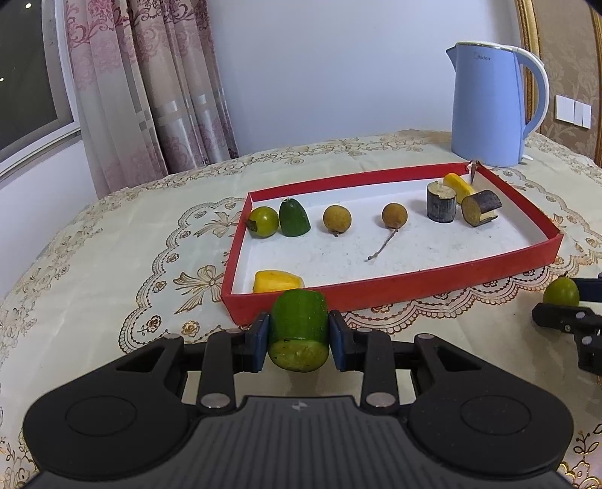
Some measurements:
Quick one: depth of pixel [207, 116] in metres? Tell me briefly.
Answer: The camera depth at pixel [207, 116] is 1.004 m.
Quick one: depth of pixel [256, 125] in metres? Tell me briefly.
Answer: The camera depth at pixel [256, 125] is 1.244 m.
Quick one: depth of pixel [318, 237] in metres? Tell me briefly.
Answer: The camera depth at pixel [318, 237] is 0.300 m.
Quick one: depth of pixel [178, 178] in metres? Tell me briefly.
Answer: The camera depth at pixel [178, 178] is 0.578 m.
